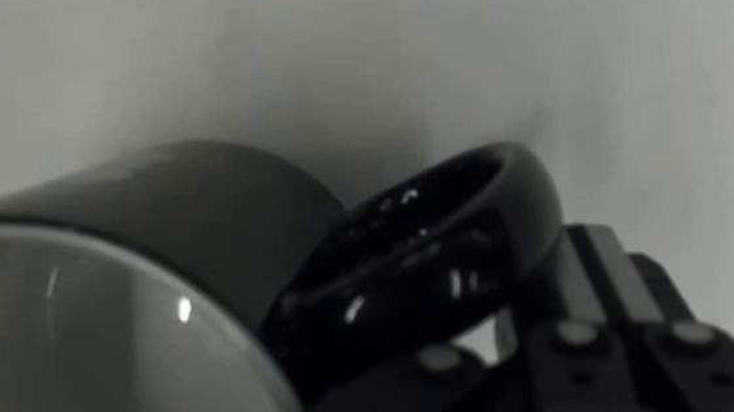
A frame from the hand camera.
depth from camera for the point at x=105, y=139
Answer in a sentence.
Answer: Seen from the camera, the point at x=105, y=139 lies at a depth of 21.7 centimetres.
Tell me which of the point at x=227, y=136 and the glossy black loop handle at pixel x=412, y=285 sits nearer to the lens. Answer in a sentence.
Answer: Comparing the point at x=227, y=136 with the glossy black loop handle at pixel x=412, y=285, the nearer to the camera is the glossy black loop handle at pixel x=412, y=285.
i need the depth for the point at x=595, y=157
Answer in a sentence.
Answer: The estimated depth of the point at x=595, y=157 from the camera is 20.5 centimetres.
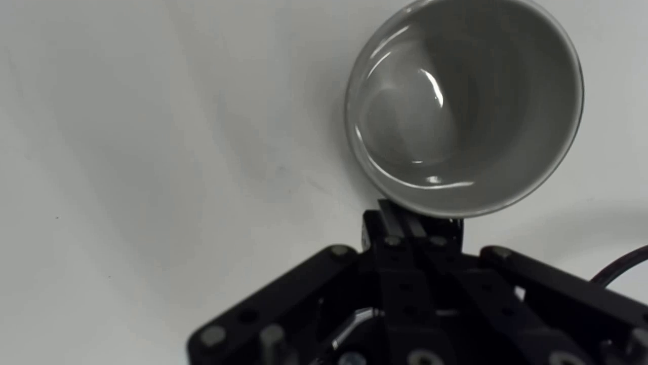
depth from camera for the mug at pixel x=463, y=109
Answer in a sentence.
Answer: Seen from the camera, the mug at pixel x=463, y=109 lies at a depth of 21.5 centimetres.
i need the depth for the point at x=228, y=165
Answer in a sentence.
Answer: The estimated depth of the point at x=228, y=165 from the camera is 24.5 centimetres.
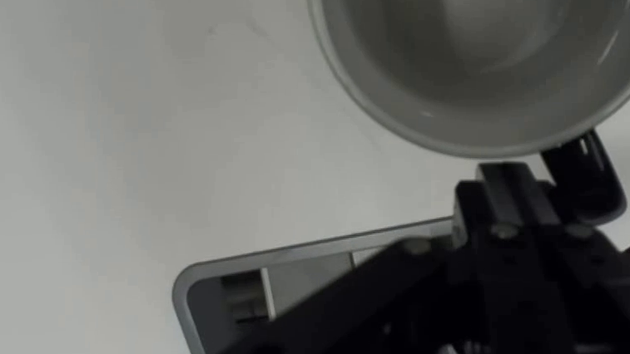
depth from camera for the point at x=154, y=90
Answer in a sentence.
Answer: Seen from the camera, the point at x=154, y=90 lies at a depth of 25.9 centimetres.
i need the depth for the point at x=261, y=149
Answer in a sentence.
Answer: The estimated depth of the point at x=261, y=149 from the camera is 25.8 centimetres.
